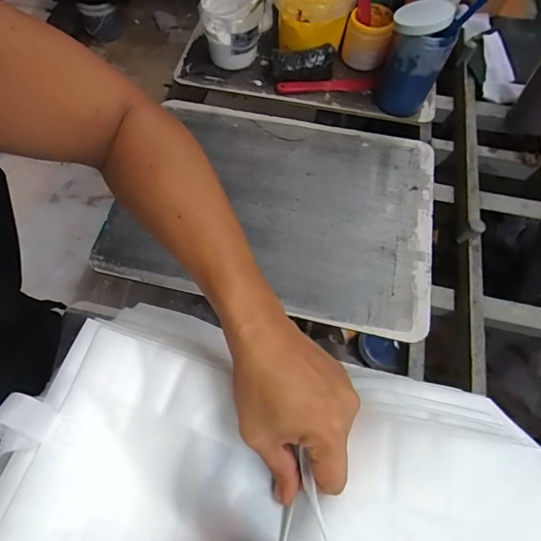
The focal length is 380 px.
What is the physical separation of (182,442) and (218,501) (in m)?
0.051

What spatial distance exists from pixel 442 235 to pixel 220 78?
0.982 metres

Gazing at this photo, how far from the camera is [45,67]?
24.3 cm

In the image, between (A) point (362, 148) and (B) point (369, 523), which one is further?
(A) point (362, 148)

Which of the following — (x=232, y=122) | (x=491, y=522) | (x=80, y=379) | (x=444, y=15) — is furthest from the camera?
(x=232, y=122)

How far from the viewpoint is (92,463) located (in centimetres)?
31.1

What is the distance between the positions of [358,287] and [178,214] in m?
0.405

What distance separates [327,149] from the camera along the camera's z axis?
75.4 centimetres

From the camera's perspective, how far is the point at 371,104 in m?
0.809

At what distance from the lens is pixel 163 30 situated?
2.021m

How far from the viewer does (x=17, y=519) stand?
0.937 feet

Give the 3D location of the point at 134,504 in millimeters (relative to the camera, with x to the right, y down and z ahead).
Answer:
(-108, 184, 305)

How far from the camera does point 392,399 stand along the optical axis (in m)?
0.330

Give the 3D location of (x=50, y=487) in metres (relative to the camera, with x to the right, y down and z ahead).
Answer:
(-0.174, 0.171, 0.299)

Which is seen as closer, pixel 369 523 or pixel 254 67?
pixel 369 523

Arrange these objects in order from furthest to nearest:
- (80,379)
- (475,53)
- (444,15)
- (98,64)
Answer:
(475,53)
(444,15)
(80,379)
(98,64)

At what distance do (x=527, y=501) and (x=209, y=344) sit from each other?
26.4cm

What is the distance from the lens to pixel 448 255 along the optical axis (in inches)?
53.50

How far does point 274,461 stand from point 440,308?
18.46 inches

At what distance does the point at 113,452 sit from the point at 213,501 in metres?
0.091

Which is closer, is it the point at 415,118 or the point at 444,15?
the point at 444,15

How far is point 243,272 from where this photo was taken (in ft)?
0.978

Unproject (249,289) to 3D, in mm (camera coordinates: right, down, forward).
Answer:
(-17, 15, 295)
